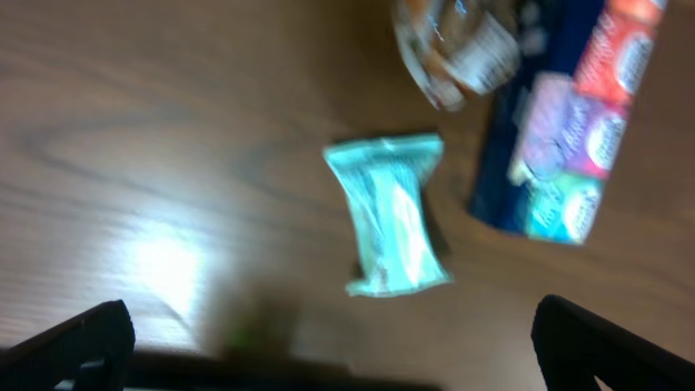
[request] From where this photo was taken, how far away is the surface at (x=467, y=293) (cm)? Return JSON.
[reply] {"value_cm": 32.6}
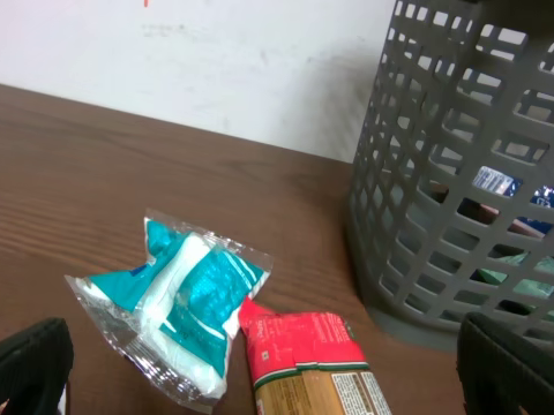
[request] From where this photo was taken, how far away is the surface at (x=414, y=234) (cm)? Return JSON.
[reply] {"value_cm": 26.8}
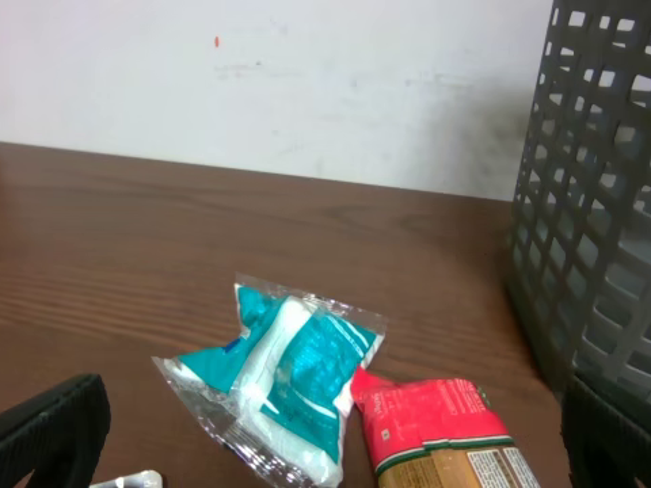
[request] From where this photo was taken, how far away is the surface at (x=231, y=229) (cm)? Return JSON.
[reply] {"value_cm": 47.9}
